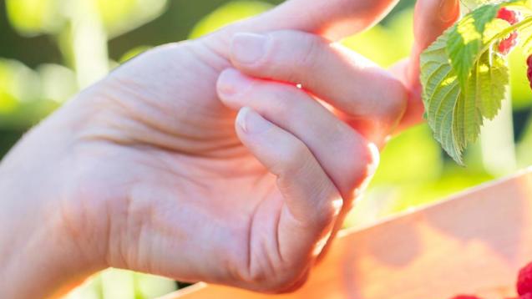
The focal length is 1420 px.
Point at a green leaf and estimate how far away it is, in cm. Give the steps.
Pixel: (460, 100)
Edge pixels: (445, 40), (453, 159)
Size in the image = sqrt((453 - 445)^2 + (159 - 40)^2) = 119 px
Physical size: about 3.0 cm
Distance from the camera = focal length * physical size / size in the image = 1420 * 3.0 / 119 = 35.8 cm
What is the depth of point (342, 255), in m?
0.440
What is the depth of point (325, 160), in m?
0.419
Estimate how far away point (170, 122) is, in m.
0.460
